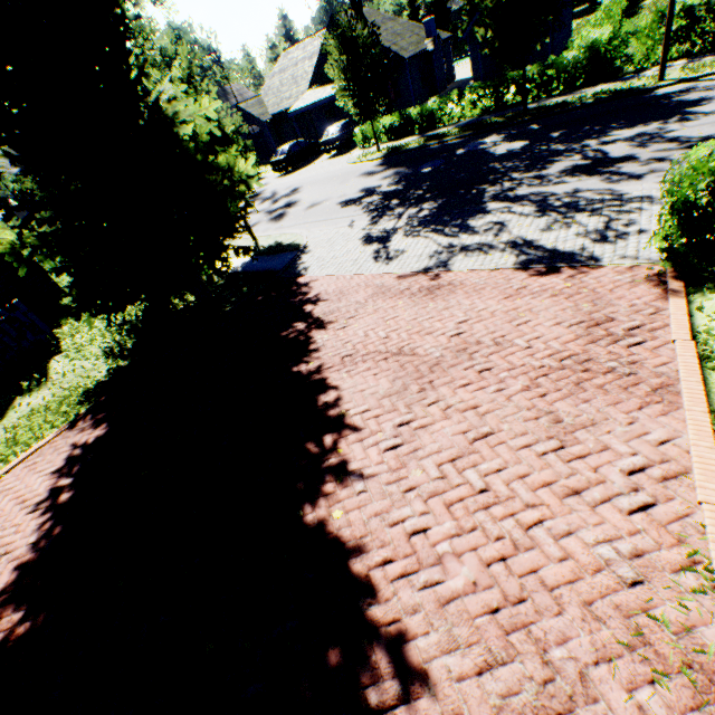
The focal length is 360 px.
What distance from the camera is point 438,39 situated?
1199 inches

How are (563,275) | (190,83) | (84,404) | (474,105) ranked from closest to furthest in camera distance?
(563,275) → (84,404) → (190,83) → (474,105)

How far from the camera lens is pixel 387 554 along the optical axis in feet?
11.4

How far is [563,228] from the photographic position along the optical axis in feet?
26.7

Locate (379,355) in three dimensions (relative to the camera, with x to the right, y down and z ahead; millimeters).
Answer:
(391, -30, 6418)

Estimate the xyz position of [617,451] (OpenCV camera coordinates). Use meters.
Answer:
(2.69, 0.98, 3.70)

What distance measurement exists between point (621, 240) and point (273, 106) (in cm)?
3977

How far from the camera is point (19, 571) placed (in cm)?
465

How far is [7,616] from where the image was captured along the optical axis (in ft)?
13.6

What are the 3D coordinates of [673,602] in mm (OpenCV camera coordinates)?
(2317, 1801, 2625)

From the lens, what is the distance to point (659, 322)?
5.14 metres

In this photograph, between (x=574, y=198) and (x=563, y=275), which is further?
(x=574, y=198)

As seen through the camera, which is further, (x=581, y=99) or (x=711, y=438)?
(x=581, y=99)

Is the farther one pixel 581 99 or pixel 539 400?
pixel 581 99

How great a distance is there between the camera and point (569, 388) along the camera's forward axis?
181 inches

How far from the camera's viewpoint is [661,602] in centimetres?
264

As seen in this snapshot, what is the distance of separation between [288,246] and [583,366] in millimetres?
11434

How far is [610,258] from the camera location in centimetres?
689

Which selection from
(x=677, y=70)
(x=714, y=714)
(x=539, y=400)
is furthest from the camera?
(x=677, y=70)

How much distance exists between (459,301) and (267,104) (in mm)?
40472

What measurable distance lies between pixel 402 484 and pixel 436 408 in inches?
50.0

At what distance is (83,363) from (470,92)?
21.9 meters

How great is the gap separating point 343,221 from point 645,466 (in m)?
12.7
